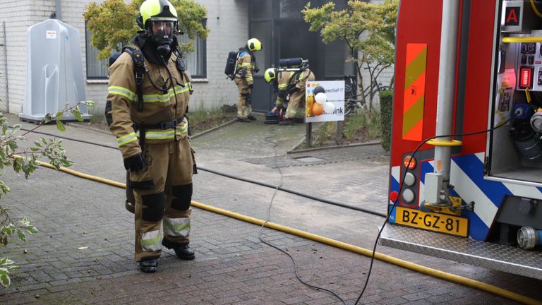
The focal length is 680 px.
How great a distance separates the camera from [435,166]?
4.49 metres

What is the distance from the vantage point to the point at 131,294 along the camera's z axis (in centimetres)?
505

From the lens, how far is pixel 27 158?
454cm

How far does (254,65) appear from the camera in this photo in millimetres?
16062

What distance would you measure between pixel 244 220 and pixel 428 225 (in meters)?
2.91

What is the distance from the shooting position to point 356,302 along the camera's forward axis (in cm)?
483

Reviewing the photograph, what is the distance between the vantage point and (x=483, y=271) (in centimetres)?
586

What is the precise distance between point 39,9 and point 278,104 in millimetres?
5926

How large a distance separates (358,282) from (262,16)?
13.5 m

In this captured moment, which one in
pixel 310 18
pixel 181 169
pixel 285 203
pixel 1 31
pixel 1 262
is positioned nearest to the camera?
pixel 1 262

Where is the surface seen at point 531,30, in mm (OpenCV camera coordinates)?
(1716, -806, 4457)

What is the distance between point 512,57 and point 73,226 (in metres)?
4.55

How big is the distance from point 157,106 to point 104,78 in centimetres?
1175

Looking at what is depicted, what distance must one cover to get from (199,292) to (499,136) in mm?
2455

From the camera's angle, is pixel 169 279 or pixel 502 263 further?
pixel 169 279

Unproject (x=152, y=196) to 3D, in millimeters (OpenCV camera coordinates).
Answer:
(-980, 364, 5582)

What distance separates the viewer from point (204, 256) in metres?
6.07

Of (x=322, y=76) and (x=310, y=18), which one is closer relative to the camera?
(x=310, y=18)

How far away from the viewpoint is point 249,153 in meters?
12.1

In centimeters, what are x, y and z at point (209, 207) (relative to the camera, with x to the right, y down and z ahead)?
(-70, 63, 766)

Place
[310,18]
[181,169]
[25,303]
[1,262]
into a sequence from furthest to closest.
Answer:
[310,18]
[181,169]
[25,303]
[1,262]

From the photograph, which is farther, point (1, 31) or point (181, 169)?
point (1, 31)

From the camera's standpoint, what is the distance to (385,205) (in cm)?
812
